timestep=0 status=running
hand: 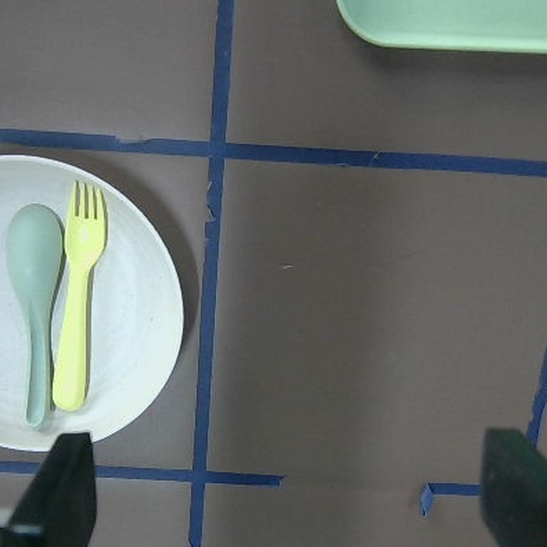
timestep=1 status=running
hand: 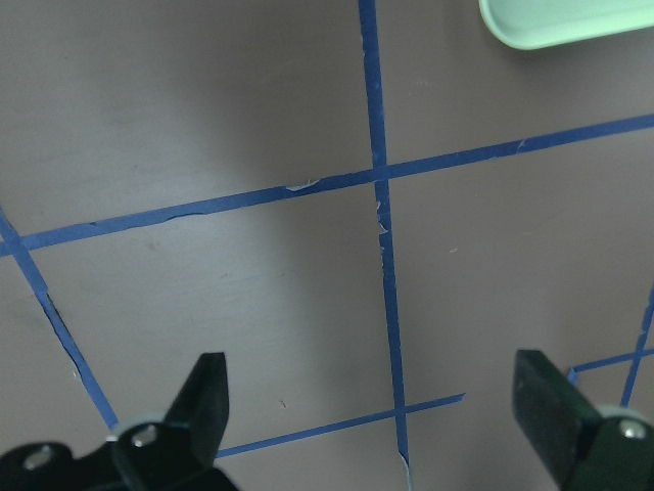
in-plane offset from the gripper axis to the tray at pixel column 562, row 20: right: 12.3 cm; up: 14.4 cm
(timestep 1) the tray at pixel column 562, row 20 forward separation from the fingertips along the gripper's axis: 16.6 cm
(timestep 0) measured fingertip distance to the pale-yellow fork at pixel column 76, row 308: 29.7 cm
